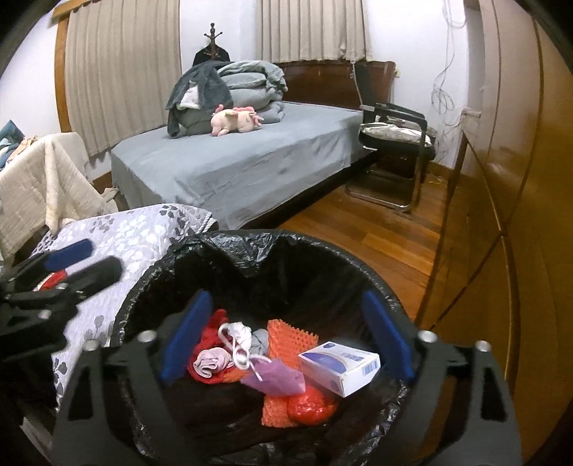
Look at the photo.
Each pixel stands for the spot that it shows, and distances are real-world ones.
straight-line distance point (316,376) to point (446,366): 19.9cm
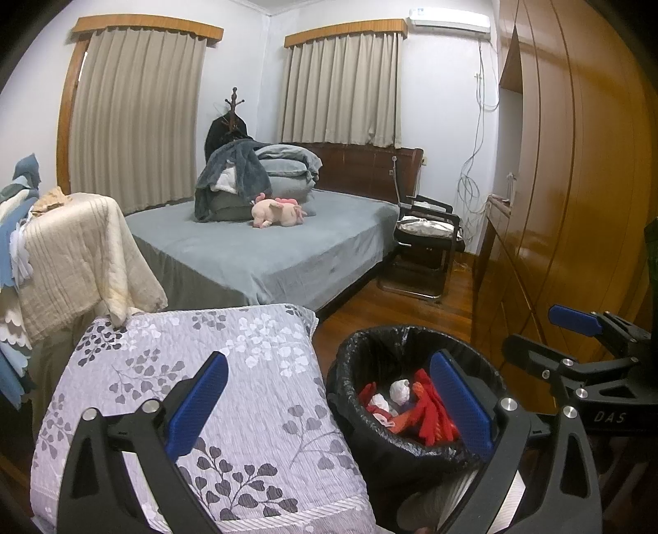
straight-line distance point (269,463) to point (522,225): 110.6cm
